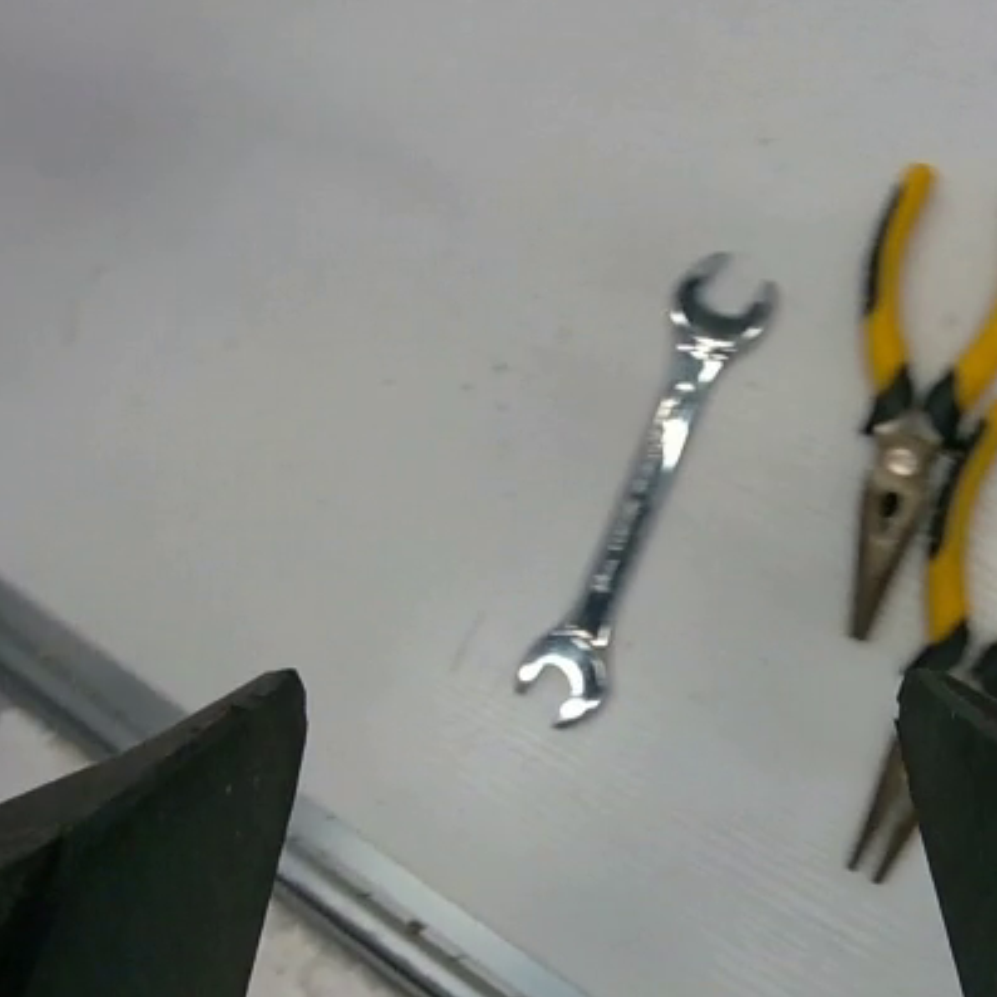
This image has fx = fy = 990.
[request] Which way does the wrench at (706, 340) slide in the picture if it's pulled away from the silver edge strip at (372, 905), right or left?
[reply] right
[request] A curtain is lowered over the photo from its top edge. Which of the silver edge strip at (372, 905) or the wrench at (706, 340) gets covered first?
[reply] the wrench
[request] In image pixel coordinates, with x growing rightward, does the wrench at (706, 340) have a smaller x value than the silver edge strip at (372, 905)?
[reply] no
